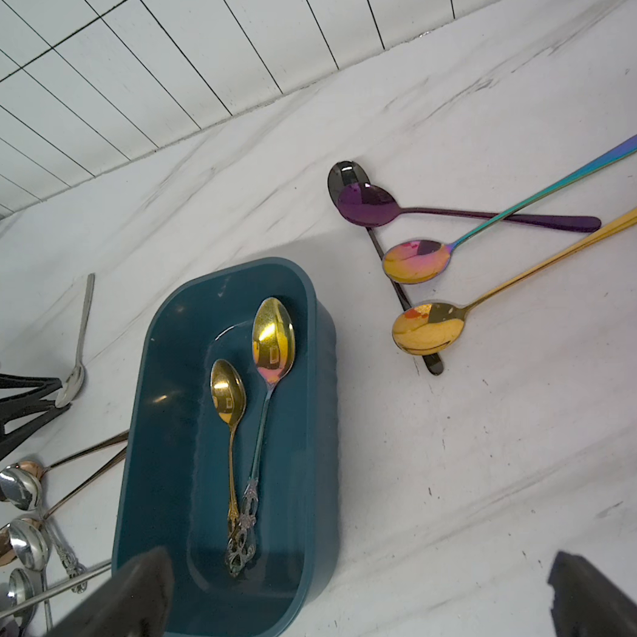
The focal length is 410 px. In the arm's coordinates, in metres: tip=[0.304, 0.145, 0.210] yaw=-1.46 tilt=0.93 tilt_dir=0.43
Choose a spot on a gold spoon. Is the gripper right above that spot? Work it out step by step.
Gold spoon: at (274, 348)
Where the gripper would land: (475, 549)
Offset right in the picture: about -0.146 m
Offset up in the picture: about 0.140 m
Picture right, in the arm's axes = (cos(yaw), sin(yaw)) = (cos(-1.46), sin(-1.46)) = (0.111, -0.994)
Picture up, in the arm's axes = (-sin(yaw), cos(yaw)) = (0.994, 0.111)
Move = offset right * picture right + offset up * picture up = -0.146 * (0.111, -0.994) + 0.140 * (0.994, 0.111) = (0.123, 0.161) m
New position = tip + move = (0.304, 0.145) + (0.123, 0.161) = (0.427, 0.306) m
Length of the move = sqrt(0.123^2 + 0.161^2) = 0.203 m
Lined up (within 0.02 m)? 0.203 >= 0.02, so no
